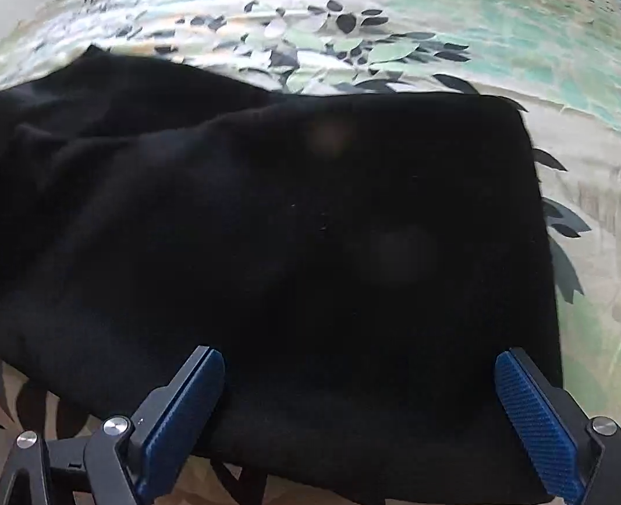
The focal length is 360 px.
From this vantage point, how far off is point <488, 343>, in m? about 0.114 metres
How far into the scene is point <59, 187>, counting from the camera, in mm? about 162 millimetres
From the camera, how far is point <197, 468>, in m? about 0.118 metres
